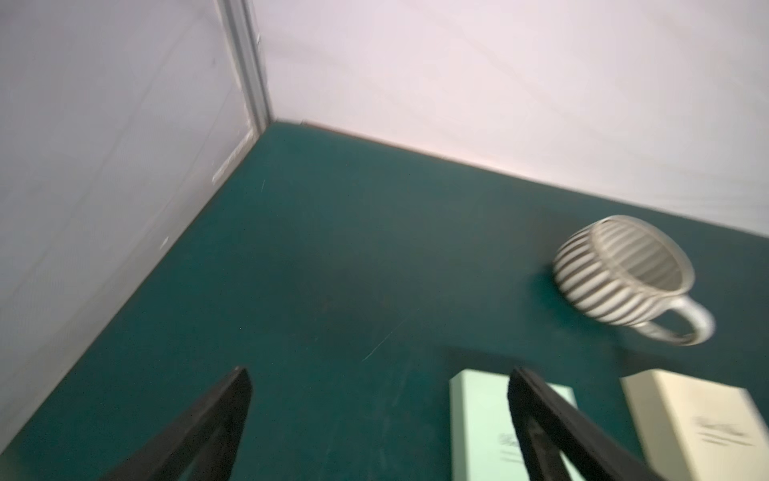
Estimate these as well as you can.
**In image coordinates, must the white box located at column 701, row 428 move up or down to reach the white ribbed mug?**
up

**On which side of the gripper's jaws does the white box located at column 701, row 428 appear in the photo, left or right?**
right

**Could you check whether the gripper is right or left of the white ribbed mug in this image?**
left

